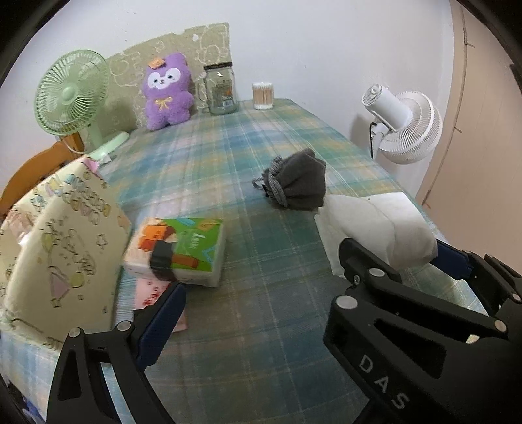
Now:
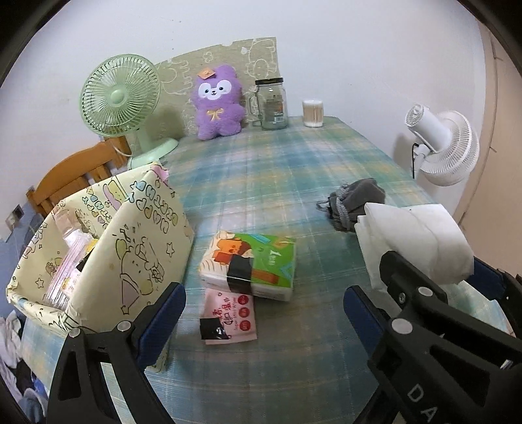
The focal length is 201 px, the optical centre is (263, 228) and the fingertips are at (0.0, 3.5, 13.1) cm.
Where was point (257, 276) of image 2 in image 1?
[178, 260]
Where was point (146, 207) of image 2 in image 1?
[73, 199]
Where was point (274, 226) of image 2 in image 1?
[208, 209]
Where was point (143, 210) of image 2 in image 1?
[70, 203]
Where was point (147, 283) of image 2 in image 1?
[78, 276]
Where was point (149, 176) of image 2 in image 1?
[78, 169]
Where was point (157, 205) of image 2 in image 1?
[85, 197]
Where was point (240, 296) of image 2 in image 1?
[169, 284]
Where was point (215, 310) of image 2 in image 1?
[145, 300]
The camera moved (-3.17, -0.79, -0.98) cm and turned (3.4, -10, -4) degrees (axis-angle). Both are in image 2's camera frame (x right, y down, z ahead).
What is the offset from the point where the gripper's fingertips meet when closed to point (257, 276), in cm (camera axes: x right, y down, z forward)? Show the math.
Match in image 1: (178, 260)
Lens distortion: too large to triangulate
Depth ≈ 14.0 cm
Right of the camera = (x - centre x) · depth / focal length = (257 - 263) · 14.0 / 201 = -0.4 cm
Down from the camera = (y - centre y) · depth / focal length = (276 - 228) · 14.0 / 201 = 3.3 cm
From the fingertips = (right, down, depth) - fingertips = (-0.4, 3.3, 14.0) - (0.0, 3.5, 13.1) = (-0.4, -0.2, 0.9) cm
Between the fingers? maybe
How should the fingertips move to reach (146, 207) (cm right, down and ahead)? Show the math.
Match in image 1: (73, 199)
Lens distortion: too large to triangulate
Depth ≈ 13.1 cm
Right of the camera ≈ -8.7 cm
Down from the camera ≈ -1.6 cm
From the fingertips = (right, down, depth) - fingertips = (-8.7, -1.6, 13.1) - (0.0, 3.5, 13.1) = (-8.7, -5.1, 0.0) cm
Between the fingers? no
